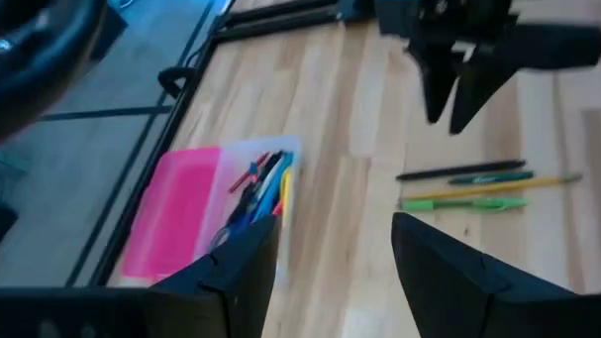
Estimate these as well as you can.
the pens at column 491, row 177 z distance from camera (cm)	37
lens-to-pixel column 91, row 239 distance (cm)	195
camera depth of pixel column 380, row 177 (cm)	43
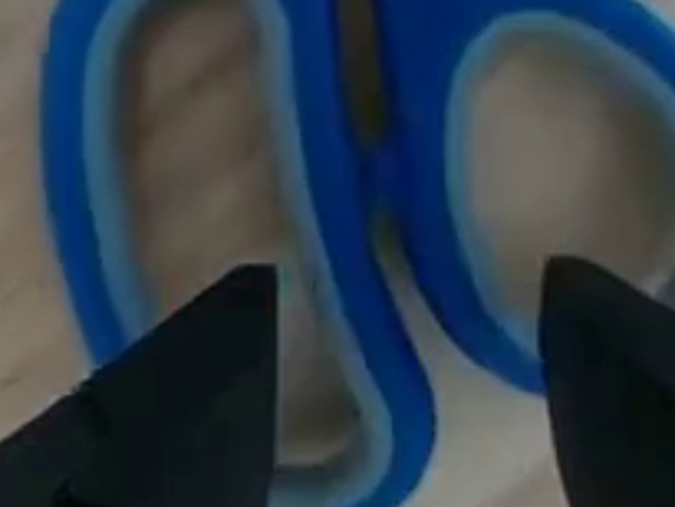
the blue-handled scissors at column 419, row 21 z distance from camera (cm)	11
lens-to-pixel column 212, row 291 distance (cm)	10
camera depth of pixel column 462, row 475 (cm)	14
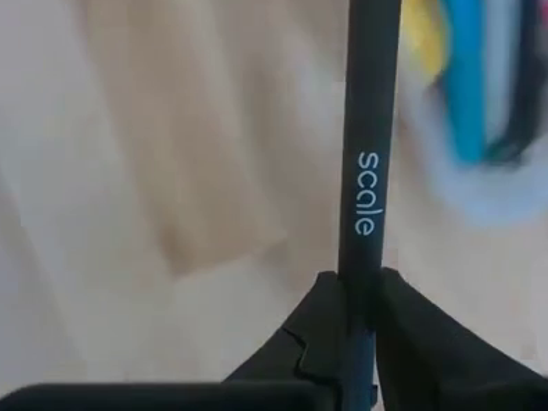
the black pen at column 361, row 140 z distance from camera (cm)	10
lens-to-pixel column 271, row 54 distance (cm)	17
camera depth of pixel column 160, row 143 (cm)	17
